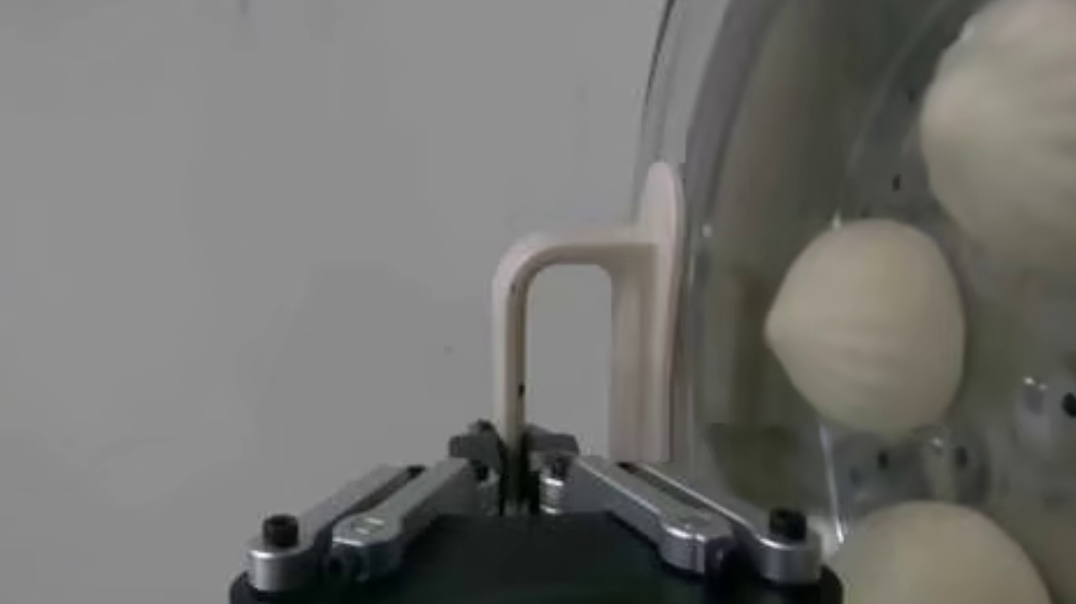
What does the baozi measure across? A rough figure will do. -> 0.06 metres
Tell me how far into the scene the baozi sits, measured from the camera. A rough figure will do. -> 0.26 metres
